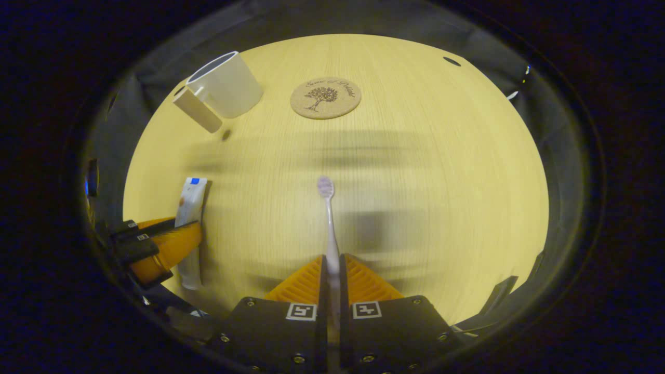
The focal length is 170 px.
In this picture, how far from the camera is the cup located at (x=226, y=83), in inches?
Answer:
5.0 in
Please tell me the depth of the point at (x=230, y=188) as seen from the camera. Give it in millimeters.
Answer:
168 mm
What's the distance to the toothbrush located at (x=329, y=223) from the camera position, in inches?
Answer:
5.9 in
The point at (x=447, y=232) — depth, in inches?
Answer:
5.5 in
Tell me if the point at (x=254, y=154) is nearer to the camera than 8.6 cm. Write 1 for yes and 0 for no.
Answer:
0
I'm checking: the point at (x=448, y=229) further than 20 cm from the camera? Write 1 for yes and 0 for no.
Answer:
0
